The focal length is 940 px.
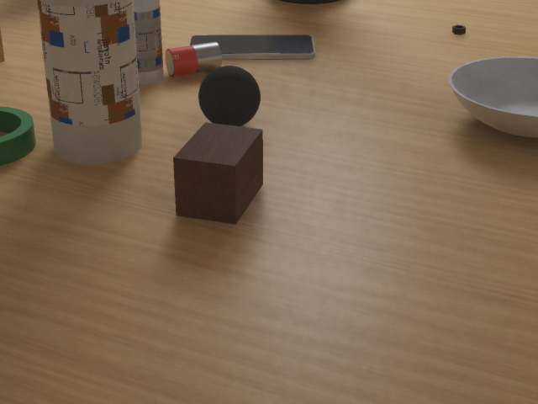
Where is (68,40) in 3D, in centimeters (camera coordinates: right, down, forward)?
(-18.2, -14.6, 85.6)

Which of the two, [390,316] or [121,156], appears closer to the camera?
[390,316]

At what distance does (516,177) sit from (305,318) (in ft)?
1.018

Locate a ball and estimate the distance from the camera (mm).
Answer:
(229, 96), 949 mm

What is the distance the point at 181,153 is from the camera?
80.3cm

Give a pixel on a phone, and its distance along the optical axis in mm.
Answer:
(261,46), 1199 mm

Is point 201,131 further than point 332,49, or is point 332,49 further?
point 332,49

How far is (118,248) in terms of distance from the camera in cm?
77.2

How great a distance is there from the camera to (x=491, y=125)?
0.964 meters

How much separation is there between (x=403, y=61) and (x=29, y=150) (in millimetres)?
486

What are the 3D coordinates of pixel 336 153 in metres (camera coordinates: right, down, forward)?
(0.067, -0.048, 0.935)

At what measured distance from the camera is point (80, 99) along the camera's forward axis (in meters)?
0.882

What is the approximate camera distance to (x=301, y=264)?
750 millimetres

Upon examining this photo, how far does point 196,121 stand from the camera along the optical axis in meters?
1.006

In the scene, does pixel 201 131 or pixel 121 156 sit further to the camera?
pixel 121 156

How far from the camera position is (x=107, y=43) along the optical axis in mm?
863

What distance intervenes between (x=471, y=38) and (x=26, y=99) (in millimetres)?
585

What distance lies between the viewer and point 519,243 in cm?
78.0

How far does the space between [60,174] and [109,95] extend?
0.290 ft
